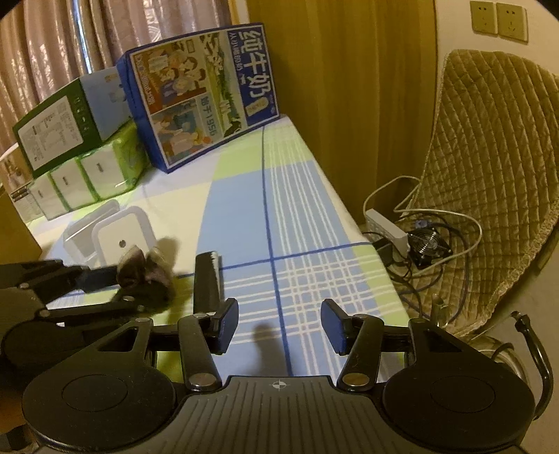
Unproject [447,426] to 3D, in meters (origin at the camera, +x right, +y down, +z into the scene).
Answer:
(0.035, 0.038, 0.036)

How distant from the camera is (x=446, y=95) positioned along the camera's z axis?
0.466 meters

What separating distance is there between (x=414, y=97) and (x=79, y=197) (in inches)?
33.44

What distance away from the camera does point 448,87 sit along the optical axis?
1.468 feet

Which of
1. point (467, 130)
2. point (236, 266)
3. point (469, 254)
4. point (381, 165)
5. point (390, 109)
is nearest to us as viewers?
point (236, 266)

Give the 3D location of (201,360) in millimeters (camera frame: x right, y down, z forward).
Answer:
(-22, 33, 66)

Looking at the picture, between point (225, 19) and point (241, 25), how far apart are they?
3.027ft

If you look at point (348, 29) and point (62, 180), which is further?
point (348, 29)

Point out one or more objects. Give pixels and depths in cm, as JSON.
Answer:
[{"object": "quilted chair", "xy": [489, 175], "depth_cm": 41.2}]

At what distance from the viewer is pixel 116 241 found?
22.4 centimetres

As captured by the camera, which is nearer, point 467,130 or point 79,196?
point 79,196

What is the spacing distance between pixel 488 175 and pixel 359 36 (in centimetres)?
43.6

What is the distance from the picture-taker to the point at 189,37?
0.317m

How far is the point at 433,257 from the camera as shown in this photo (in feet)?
1.902

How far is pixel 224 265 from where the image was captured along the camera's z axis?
0.791 ft

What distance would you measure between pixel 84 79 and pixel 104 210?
9.50 inches

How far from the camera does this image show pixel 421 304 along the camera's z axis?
510 mm

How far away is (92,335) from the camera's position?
103mm
